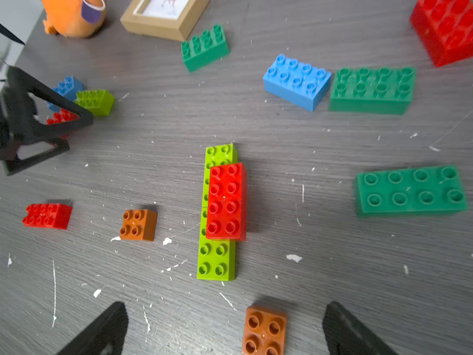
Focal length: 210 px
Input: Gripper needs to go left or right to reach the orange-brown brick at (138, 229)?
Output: To line up with the orange-brown brick at (138, 229), the gripper must shift left.
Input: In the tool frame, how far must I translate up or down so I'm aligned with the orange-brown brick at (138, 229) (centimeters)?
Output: The gripper's vertical error to the orange-brown brick at (138, 229), expressed in its own frame, is 5.4 cm down.
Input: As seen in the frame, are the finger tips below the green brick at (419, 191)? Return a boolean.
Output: True.
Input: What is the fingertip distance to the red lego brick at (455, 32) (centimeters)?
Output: Measured at the fingertips, my distance to the red lego brick at (455, 32) is 26.7 cm.
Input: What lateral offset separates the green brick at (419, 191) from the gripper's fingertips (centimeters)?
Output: Taken left-right from the claw, the green brick at (419, 191) is located 13.9 cm right.
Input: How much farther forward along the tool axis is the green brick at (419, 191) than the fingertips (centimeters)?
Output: Measured along the approach axis, the fingertips are short of the green brick at (419, 191) by 7.7 cm.
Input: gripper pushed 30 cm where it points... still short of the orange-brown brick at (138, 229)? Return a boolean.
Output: False
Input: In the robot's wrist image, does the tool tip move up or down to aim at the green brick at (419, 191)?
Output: Judging by the wrist camera, the tool tip reaches alignment with the green brick at (419, 191) by moving up.
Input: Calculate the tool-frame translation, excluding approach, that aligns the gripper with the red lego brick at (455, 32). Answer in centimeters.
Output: To line the gripper up with the red lego brick at (455, 32) in its own frame, it should move 18.6 cm right and 11.9 cm up.
